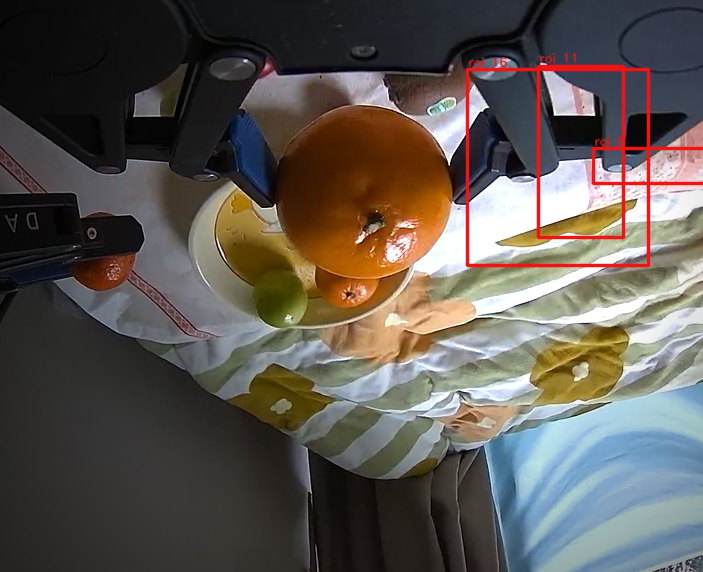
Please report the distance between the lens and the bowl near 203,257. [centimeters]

The range from the camera to the bowl near 203,257 is 39.1 cm.

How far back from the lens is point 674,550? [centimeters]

Point 674,550 has a depth from the camera of 94.1 cm.

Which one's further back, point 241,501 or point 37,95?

In this photo, of point 241,501 and point 37,95, the more distant one is point 241,501.

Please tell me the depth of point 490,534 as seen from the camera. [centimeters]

Point 490,534 sits 111.2 cm from the camera.

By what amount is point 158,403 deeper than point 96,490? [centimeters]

With point 96,490 set to zero depth, point 158,403 sits at 26.7 cm.

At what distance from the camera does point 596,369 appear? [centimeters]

The camera's distance to point 596,369 comes out to 91.0 cm.

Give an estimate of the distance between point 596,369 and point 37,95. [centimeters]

The segment joining point 596,369 and point 37,95 has a length of 108.0 cm.

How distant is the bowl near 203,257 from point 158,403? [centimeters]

Measured point to point, point 158,403 and the bowl near 203,257 are 80.0 cm apart.

